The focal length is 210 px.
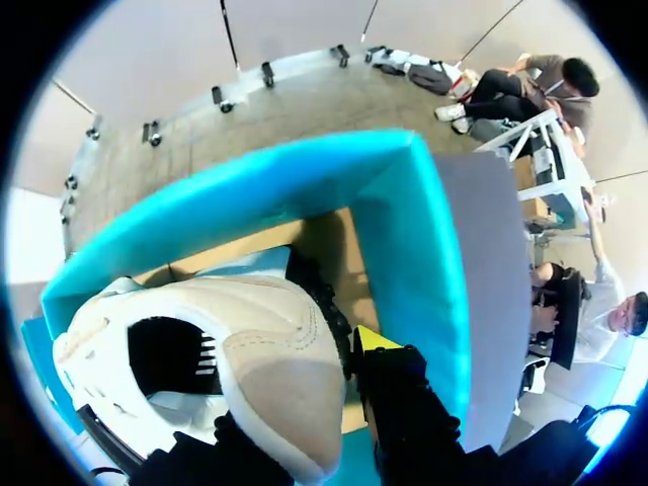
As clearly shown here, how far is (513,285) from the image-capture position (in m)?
0.266

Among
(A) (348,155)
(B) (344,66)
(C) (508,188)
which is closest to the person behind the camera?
(A) (348,155)

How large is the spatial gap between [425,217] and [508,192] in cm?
31.7

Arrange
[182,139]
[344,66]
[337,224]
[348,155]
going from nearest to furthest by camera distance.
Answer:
[348,155], [337,224], [182,139], [344,66]

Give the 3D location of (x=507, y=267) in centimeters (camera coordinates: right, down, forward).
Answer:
(27.4, 3.0, 26.3)

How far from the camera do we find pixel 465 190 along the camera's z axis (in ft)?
0.822

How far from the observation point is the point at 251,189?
90mm

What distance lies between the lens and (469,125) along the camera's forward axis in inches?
42.53

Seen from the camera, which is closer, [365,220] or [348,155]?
[348,155]

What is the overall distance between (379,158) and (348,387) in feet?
0.775

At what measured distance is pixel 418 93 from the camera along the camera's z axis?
3.662 feet

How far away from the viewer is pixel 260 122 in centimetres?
94.3

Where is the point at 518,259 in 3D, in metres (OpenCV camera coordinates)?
(0.311, 0.018, 0.269)

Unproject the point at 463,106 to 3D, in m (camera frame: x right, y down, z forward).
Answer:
(0.845, -0.961, 1.013)

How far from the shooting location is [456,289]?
85 millimetres

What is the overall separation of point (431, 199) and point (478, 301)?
253mm

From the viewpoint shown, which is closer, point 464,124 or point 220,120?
point 220,120

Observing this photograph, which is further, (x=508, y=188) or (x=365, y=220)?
(x=508, y=188)

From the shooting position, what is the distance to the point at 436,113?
1.100 metres

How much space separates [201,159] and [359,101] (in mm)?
950

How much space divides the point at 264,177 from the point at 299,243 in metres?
0.127

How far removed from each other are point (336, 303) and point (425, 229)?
0.469ft

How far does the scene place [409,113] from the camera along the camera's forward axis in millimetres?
1091
